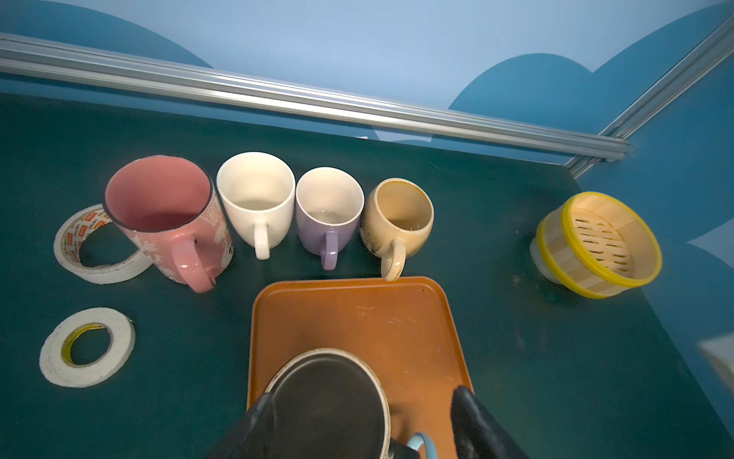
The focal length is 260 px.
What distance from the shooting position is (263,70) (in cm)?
41.7

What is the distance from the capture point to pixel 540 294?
1.464 feet

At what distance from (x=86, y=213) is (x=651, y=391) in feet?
2.763

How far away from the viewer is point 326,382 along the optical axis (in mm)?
202

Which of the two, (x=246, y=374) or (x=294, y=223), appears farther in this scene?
(x=294, y=223)

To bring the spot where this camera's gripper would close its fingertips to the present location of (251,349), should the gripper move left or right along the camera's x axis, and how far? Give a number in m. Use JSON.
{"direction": "left", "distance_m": 0.126}

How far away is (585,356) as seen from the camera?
0.412 metres

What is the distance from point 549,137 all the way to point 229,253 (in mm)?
626

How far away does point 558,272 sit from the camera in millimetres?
424

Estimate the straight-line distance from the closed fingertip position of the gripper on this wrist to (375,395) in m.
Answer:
0.127

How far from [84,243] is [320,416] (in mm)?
344

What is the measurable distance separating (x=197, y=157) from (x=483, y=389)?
524mm

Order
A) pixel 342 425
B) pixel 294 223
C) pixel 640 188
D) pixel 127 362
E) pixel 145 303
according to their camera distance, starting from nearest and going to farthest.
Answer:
pixel 342 425
pixel 127 362
pixel 145 303
pixel 294 223
pixel 640 188

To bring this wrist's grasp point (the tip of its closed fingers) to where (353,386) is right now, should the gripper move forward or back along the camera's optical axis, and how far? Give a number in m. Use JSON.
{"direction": "forward", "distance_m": 0.111}

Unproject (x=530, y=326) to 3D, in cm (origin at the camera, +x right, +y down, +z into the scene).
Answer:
(27.2, 11.6, 41.2)

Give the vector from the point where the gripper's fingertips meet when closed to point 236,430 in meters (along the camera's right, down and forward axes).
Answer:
(-0.037, -0.001, -0.021)

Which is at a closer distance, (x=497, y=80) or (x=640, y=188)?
(x=497, y=80)

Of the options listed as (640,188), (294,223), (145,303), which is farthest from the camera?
(640,188)

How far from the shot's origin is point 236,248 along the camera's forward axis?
346 mm

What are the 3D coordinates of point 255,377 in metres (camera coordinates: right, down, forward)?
(-0.119, 0.134, 0.287)

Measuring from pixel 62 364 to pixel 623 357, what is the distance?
0.758 metres

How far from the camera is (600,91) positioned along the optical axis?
499 millimetres

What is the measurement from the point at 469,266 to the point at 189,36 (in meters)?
0.534

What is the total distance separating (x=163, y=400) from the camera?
260 mm

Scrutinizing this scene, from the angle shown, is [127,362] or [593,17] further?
[593,17]

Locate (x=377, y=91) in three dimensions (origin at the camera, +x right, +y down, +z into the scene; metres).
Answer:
(0.028, -0.266, 0.465)

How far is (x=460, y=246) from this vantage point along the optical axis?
0.448m
